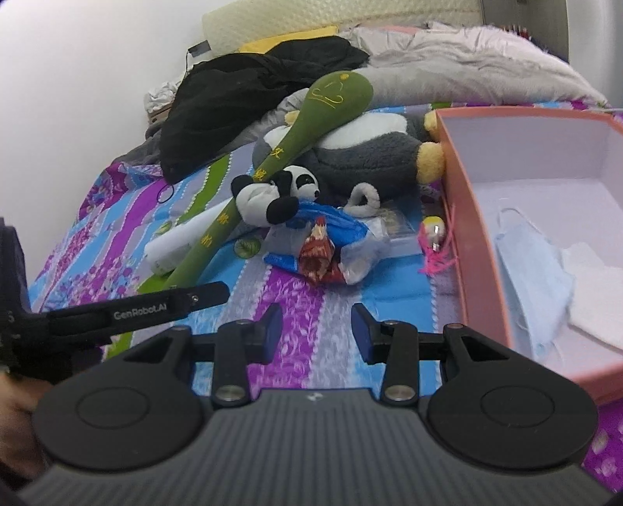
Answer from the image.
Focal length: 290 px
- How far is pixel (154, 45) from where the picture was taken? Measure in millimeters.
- Roughly 1496 millimeters.
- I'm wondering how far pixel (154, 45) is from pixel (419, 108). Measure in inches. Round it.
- Roughly 80 inches.
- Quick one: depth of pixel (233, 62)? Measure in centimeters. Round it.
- Roughly 60 centimeters.
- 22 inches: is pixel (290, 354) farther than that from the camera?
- No.
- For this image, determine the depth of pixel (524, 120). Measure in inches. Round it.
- Roughly 11 inches.
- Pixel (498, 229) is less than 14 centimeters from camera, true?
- No.
